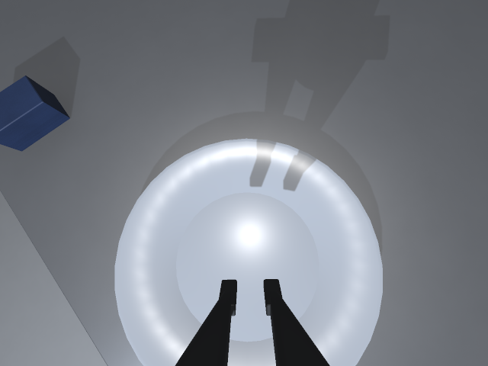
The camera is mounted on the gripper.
how much further does the gripper need to advance to be level with the plate at 249,241 Answer: 56 mm
How far is it from the fingertips to the block at 28,113? Answer: 247 mm
How close are the fingertips to the point at 113,229, distance-wise? Answer: 147 mm
which way to nudge the arm for the point at 18,30, left or right Answer: Left
Give the fingertip-relative position of the point at 381,15, gripper frame. Answer: Right: 144 mm, up: 226 mm, forward: 154 mm
Teleop check — nudging the hand 100 mm forward, would it still be short of the point at 18,30? Answer: Yes
up or down in the cam view to aim at the point at 18,30 Answer: Up
